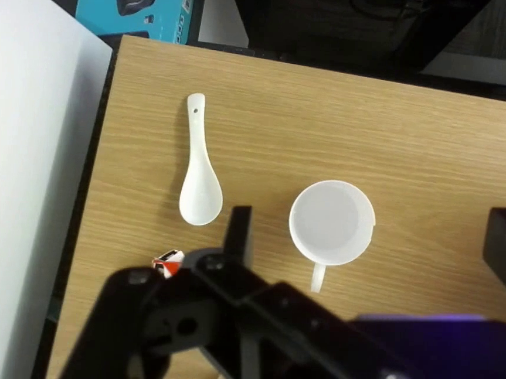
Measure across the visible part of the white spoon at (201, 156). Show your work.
True size ≈ 13.5 cm
Opposite edges: (201, 94), (201, 225)
Size in pixels = 225 − 94 = 131 px
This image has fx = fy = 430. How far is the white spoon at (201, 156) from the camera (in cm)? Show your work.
Distance from the camera = focal length × true size ÷ size in pixels = 430 × 13.5 ÷ 131 = 44.3 cm
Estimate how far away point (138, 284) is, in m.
0.104
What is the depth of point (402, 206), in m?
0.440
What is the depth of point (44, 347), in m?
0.554
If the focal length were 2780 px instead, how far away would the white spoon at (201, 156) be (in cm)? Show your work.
Distance from the camera = focal length × true size ÷ size in pixels = 2780 × 13.5 ÷ 131 = 286.5 cm
